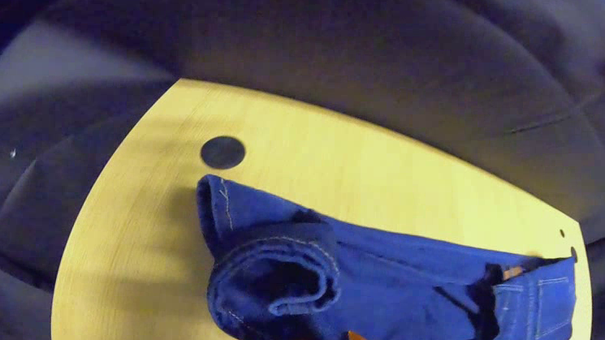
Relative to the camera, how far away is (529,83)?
7.48 inches

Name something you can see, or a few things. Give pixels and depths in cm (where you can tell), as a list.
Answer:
- dark blue denim jeans (383, 293): 24.4 cm
- bunched leg cuffs (274, 285)
- pale yellow wooden tabletop (140, 244): 24.2 cm

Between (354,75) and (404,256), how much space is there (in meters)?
0.250

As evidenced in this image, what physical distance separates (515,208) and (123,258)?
667 mm

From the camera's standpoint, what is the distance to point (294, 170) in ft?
1.111

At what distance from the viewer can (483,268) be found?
27.0cm

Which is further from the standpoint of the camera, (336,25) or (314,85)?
(314,85)

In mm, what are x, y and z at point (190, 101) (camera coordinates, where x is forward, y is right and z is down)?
(372, -176, -128)

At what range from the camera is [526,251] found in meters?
0.344

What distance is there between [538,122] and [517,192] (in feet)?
0.934

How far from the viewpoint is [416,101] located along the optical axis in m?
0.304

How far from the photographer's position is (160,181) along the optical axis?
293mm

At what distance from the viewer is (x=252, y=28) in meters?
0.243

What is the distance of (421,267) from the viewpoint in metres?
0.261

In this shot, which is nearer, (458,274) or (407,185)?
(458,274)

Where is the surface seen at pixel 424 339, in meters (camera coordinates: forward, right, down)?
(0.209, 0.135, 0.213)

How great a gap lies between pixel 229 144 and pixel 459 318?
39.7 centimetres
